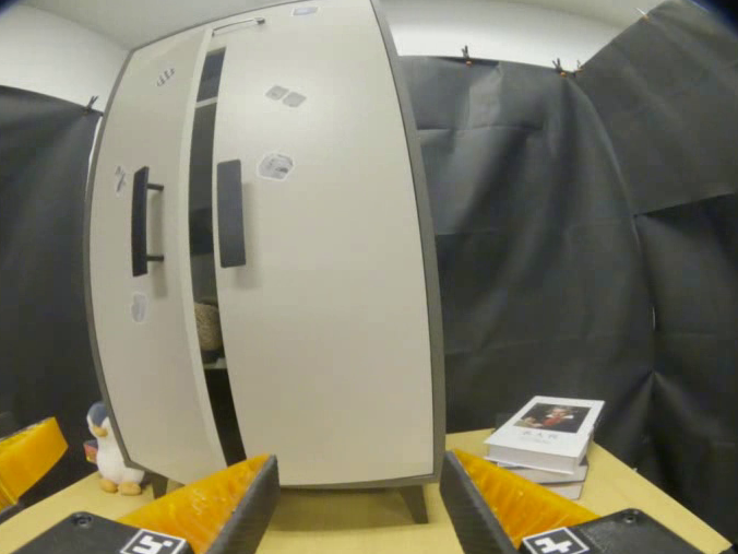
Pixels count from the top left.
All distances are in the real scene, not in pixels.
The distance of the point at <326, 122> from the point at <443, 155> is about 59 cm.
Looking through the camera, the point at <301, 146> is about 40 cm away.
Of the two, the point at <443, 155> and the point at <367, 331>, the farther is the point at <443, 155>.
